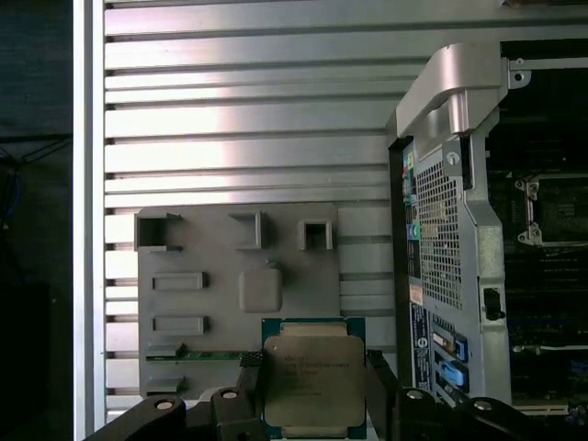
<question>Depth of the slatted metal worktop at 249,110 from the viewer? (in millimeters) A rough figure will do.</question>
<answer>408</answer>
<question>Depth of the spot at pixel 265,373 from the viewer? (in millimeters) A rough figure will do.</question>
<answer>152</answer>
<question>Depth of the spot at pixel 333,276 from the viewer? (in millimeters) A rough figure will do.</question>
<answer>392</answer>
<question>Depth of the spot at pixel 220,16 from the viewer? (in millimeters) A rough figure will do.</question>
<answer>414</answer>
